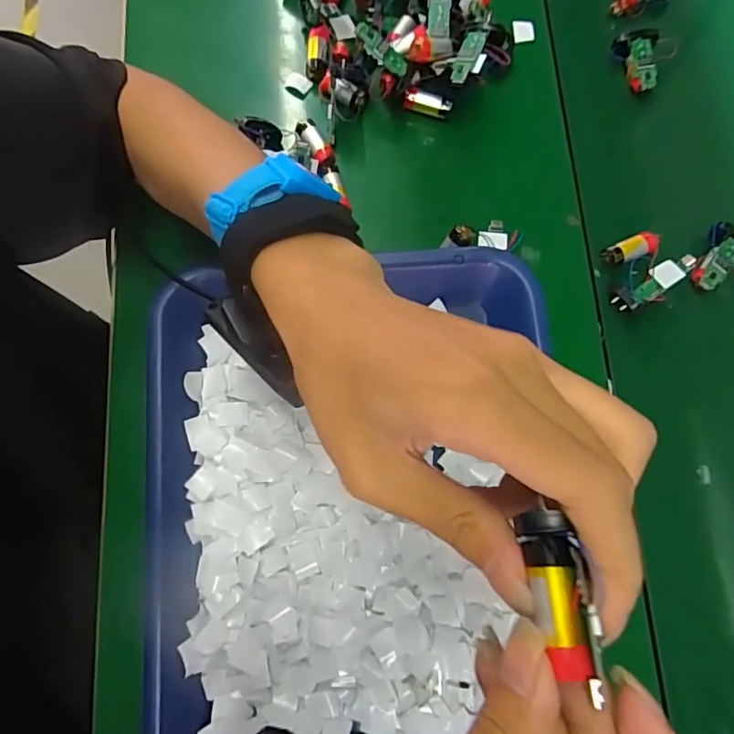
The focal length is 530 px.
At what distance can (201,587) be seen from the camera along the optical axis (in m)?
0.315

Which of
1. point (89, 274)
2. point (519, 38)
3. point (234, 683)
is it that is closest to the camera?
point (234, 683)

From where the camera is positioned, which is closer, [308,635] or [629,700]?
[629,700]

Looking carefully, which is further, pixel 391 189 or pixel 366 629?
pixel 391 189

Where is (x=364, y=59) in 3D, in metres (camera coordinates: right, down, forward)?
(-0.002, -0.229, 0.393)

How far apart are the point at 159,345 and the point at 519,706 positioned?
10.87 inches

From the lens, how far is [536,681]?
139mm

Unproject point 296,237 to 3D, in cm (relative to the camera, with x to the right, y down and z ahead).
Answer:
(-3.0, -5.4, 22.2)

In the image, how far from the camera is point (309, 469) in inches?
13.20

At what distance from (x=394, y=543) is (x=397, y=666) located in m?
0.069

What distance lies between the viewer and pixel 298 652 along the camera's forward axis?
314 mm

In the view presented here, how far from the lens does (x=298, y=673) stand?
0.312m

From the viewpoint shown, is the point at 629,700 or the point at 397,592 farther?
the point at 397,592

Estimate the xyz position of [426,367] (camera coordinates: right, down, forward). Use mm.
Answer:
(17, 0, 151)

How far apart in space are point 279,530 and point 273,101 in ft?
1.066

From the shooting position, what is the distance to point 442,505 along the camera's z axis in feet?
0.543

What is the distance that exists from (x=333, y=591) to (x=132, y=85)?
12.35 inches

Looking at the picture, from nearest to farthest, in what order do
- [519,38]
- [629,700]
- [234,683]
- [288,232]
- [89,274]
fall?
[629,700]
[288,232]
[234,683]
[89,274]
[519,38]

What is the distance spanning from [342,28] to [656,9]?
0.885ft

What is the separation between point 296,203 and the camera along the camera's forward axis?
0.231 metres

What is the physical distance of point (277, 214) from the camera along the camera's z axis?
225 mm

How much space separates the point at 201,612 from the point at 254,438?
10.5 centimetres

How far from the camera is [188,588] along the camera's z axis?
12.30 inches
